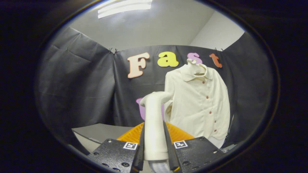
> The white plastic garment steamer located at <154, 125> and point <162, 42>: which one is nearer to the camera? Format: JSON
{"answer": "white plastic garment steamer located at <154, 125>"}
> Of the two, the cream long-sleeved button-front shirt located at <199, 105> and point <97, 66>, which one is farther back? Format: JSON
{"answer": "point <97, 66>"}
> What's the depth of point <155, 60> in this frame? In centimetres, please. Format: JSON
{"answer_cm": 83.1}
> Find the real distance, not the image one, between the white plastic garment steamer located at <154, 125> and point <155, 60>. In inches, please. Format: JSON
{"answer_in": 33.2}
